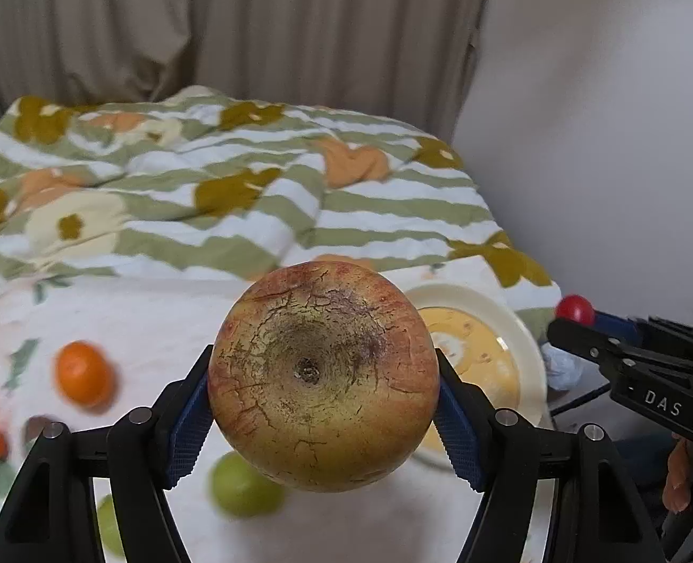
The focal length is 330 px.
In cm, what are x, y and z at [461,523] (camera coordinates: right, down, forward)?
(10.5, 21.3, 21.6)

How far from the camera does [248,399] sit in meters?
0.078

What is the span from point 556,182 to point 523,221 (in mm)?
182

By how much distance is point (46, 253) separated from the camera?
1.579ft

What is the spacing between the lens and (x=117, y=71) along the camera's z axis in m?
0.810

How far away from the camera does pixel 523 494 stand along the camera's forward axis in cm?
5.0

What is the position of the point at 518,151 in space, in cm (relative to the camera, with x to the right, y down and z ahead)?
(56.0, -40.7, 88.8)

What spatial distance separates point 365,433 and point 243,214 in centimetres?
57.3

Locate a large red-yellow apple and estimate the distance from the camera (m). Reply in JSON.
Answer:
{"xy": [322, 376], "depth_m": 0.080}

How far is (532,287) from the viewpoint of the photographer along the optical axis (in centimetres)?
54.7

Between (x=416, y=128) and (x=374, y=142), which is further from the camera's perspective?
(x=416, y=128)

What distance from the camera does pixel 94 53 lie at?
70.5 centimetres

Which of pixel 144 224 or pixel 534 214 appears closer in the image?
pixel 144 224

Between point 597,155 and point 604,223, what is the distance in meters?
0.173

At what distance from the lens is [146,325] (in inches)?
11.00

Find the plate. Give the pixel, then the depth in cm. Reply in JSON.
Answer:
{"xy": [529, 360], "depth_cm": 31.1}

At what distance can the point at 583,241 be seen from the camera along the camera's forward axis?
2.244 ft

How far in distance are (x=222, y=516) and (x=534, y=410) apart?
296mm
